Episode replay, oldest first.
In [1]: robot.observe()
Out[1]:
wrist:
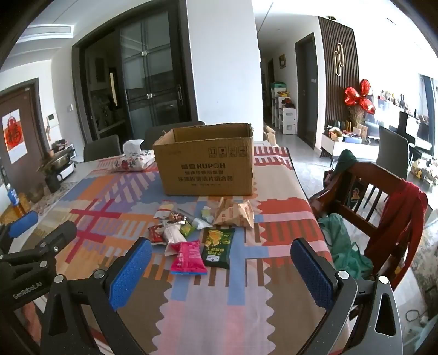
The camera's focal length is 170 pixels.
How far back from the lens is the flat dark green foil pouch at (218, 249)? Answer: roughly 11 inches
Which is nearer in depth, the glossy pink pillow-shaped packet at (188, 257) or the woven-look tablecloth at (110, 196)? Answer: the glossy pink pillow-shaped packet
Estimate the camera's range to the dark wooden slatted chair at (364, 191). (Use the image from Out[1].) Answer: roughly 16 inches
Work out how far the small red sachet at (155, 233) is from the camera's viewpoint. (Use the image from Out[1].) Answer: roughly 12 inches
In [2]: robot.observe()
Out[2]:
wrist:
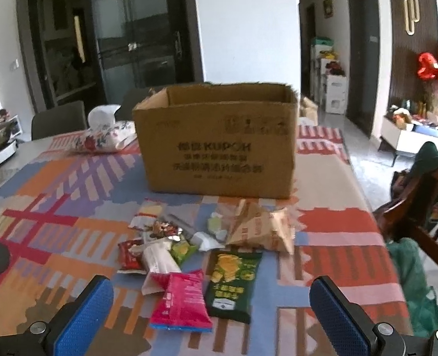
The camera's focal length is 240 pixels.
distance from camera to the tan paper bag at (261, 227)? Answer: roughly 11 inches
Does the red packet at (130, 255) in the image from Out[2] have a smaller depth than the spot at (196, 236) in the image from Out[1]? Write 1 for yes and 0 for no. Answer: 1
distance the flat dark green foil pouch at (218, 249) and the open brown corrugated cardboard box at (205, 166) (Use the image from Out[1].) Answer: roughly 7 inches
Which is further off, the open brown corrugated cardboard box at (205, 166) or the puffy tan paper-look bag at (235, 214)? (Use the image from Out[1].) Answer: the open brown corrugated cardboard box
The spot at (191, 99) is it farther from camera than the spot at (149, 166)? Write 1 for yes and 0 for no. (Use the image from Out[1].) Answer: 1
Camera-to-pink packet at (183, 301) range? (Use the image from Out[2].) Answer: roughly 8 inches
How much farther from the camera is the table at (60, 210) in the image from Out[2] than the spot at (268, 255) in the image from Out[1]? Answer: 5 inches
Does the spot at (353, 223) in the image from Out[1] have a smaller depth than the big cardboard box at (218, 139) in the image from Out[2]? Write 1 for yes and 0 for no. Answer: 0
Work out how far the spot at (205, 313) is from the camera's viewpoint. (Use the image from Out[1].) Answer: roughly 7 inches
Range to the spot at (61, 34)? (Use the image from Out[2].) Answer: roughly 80 inches
